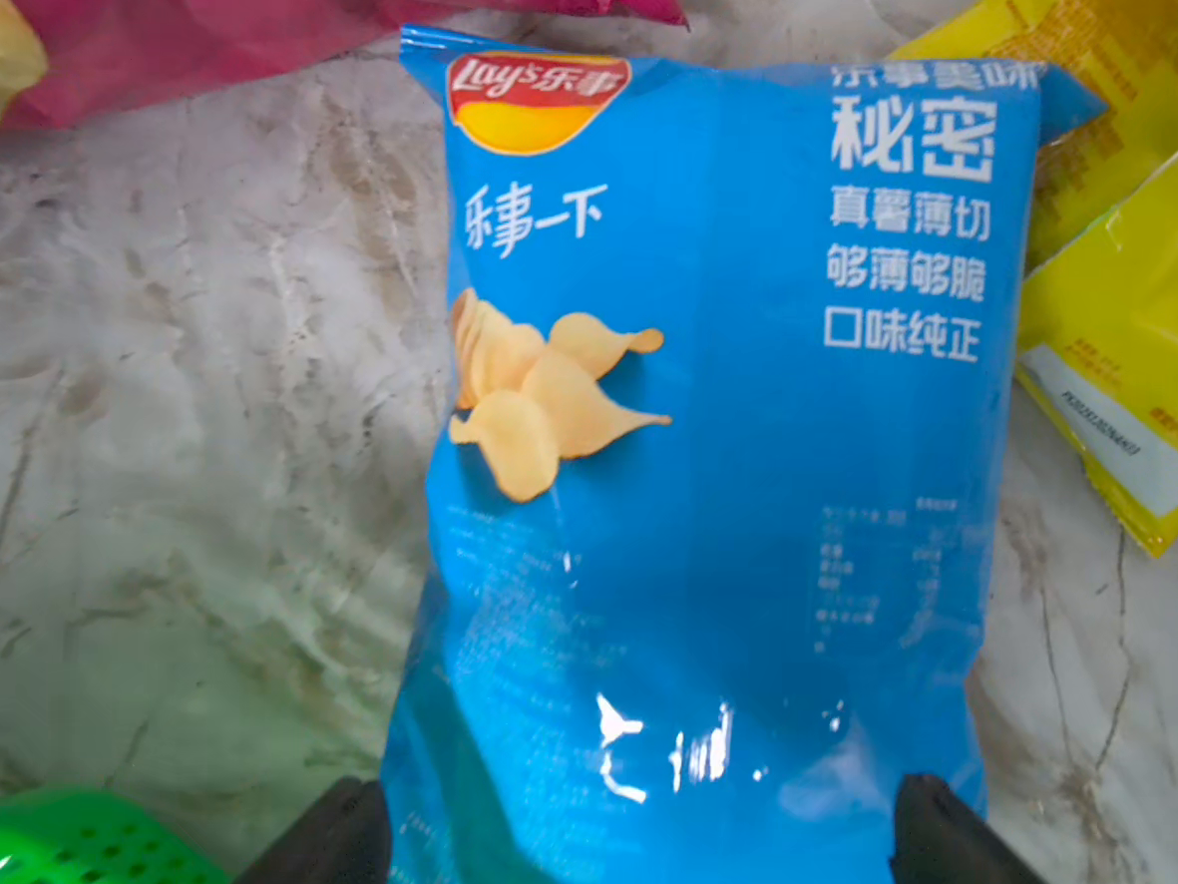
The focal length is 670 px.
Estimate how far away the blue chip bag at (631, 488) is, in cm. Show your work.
Real size ≈ 11.8 cm
Edges: (428, 482), (996, 499)
Size in the image = √((996 − 428)² + (499 − 482)²) = 568 px
Distance from the camera = focal length × real size / size in the image = 670 × 11.8 / 568 = 13.9 cm
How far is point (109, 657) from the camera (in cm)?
19.5
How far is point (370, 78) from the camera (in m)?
0.219
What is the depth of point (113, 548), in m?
0.199
